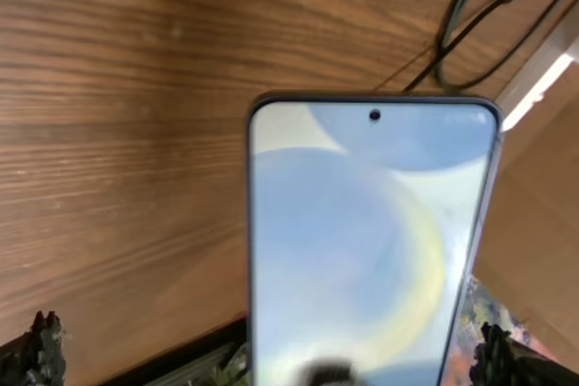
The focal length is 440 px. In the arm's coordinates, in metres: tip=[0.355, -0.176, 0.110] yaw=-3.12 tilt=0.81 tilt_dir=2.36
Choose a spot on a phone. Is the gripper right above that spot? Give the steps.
Phone: at (372, 166)
Going straight down, the gripper lands at: (64, 50)
Gap right in the image ≈ 0.057 m
Gap up in the image ≈ -0.006 m
Image right, in the arm's axes = (cos(yaw), sin(yaw)) = (cos(-3.12), sin(-3.12)) = (-1.000, -0.022)
Image up, in the arm's axes = (-sin(yaw), cos(yaw)) = (0.022, -1.000)
Move = gap right × image right + gap up × image up = 0.057 × (-1.000, -0.022) + (-0.006) × (0.022, -1.000) = (-0.057, 0.005) m
New position = tip + move = (0.355, -0.176) + (-0.057, 0.005) = (0.298, -0.171) m
Distance to move = √((-0.057)² + 0.005²) = 0.057 m
Lined up (within 0.02 m)? 0.057 ≥ 0.02, so no
